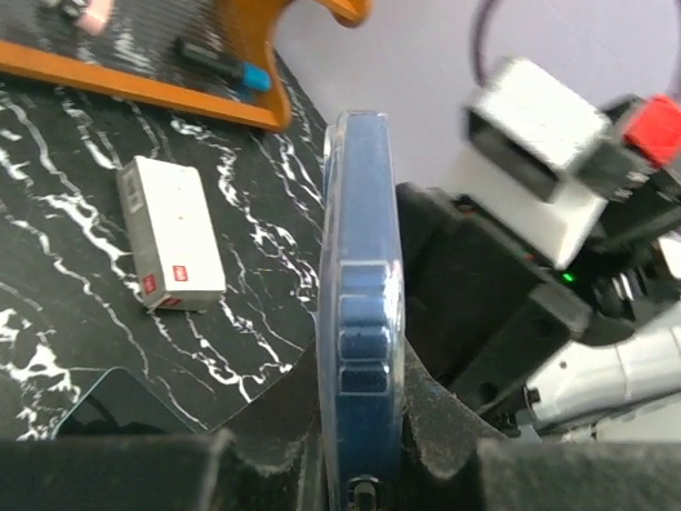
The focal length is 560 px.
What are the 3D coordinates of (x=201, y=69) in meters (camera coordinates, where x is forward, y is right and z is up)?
(0.550, -0.133, 0.179)

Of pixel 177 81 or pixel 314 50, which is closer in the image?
pixel 177 81

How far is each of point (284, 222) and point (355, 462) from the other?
1.695 ft

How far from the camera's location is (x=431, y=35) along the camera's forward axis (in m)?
0.68

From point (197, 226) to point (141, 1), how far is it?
0.802ft

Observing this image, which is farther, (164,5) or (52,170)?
(164,5)

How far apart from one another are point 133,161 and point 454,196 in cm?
30.0

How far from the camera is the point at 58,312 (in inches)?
14.57

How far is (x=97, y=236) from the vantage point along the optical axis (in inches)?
16.38

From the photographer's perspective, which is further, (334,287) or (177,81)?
(177,81)

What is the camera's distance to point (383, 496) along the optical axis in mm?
80

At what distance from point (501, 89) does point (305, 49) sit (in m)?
0.61

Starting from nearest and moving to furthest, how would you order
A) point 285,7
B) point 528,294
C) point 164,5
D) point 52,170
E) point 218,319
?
point 528,294 → point 52,170 → point 218,319 → point 164,5 → point 285,7

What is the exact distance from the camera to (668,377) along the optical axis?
459 millimetres

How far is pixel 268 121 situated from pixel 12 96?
24.5 cm

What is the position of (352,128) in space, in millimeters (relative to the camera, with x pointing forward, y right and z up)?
(104, 2, 23)

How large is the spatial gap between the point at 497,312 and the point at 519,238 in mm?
29

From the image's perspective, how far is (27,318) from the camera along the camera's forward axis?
0.35 m

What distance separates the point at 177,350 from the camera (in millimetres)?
425

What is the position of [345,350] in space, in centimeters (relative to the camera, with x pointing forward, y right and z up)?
(7.4, 0.1, -1.3)

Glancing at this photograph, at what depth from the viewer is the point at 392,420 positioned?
0.252 feet

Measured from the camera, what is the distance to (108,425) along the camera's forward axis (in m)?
0.36

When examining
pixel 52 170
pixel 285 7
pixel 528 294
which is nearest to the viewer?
pixel 528 294
